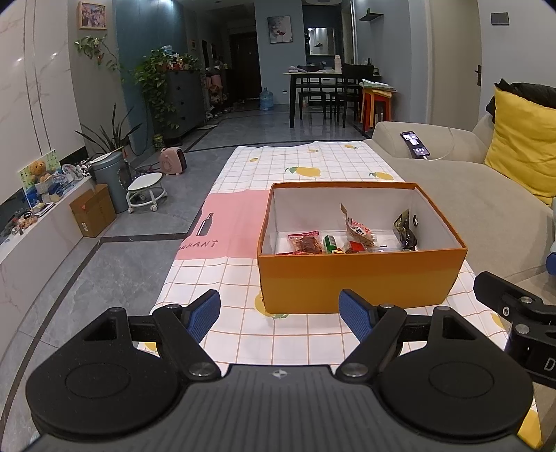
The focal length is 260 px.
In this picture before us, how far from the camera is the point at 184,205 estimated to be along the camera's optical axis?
156.5 centimetres

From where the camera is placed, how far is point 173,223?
1406 mm

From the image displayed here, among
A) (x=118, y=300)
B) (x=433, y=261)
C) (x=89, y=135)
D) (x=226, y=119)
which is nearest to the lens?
(x=433, y=261)

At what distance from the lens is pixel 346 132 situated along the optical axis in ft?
9.586

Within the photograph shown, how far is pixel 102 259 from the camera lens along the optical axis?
3.822ft

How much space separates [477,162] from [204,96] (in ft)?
14.272

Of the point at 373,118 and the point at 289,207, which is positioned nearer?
the point at 289,207

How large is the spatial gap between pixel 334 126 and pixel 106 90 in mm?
2765

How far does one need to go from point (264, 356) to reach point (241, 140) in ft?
9.253

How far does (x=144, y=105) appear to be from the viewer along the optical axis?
243.7 centimetres

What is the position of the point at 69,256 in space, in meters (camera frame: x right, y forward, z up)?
(-1.287, 1.206, -0.144)

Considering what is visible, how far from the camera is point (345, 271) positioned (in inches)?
12.50

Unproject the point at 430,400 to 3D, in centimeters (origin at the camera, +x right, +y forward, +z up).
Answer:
(3.5, 4.3, -3.9)

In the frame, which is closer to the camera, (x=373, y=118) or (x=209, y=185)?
(x=209, y=185)

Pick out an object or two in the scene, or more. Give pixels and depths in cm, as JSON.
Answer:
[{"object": "worktop", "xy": [240, 223], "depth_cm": 59.0}, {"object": "snack packets", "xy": [360, 231], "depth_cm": 43.4}, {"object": "orange box", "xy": [358, 278], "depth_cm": 32.4}]

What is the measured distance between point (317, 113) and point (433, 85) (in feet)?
7.412

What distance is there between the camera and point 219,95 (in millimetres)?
4710

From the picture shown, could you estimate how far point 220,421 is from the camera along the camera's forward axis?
42 millimetres
